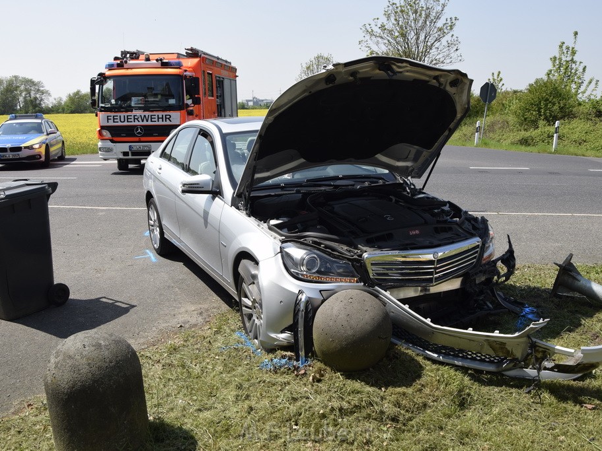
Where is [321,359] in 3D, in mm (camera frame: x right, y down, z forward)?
(137, 895, 3813)

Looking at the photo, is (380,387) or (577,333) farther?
(577,333)

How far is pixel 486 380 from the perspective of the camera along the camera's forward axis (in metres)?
3.76

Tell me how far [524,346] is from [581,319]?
5.73ft

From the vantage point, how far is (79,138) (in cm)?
3449

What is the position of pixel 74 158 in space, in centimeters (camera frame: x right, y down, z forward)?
(-863, -254, 2184)

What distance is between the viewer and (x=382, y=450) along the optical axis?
3.13 m

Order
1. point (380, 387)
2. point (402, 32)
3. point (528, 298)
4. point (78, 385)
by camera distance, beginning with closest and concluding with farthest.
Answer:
1. point (78, 385)
2. point (380, 387)
3. point (528, 298)
4. point (402, 32)

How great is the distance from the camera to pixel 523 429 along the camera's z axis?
3.29 metres

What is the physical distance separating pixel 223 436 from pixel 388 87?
9.49 feet

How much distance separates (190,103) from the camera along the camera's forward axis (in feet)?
51.2

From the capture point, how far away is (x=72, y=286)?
617 centimetres

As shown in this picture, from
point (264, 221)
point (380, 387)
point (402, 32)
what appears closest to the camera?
point (380, 387)

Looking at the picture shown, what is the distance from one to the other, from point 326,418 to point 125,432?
113cm

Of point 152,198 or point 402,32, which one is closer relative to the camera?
point 152,198

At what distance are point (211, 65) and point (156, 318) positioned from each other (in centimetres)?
1362

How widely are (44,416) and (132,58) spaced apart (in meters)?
14.5

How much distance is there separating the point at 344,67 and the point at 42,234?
10.6 ft

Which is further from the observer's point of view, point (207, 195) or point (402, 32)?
point (402, 32)

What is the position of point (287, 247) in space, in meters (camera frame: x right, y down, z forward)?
(-0.09, 0.16, 4.08)

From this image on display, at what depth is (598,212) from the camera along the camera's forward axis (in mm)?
9901

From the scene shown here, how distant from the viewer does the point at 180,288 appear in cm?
605

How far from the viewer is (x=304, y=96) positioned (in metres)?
4.25
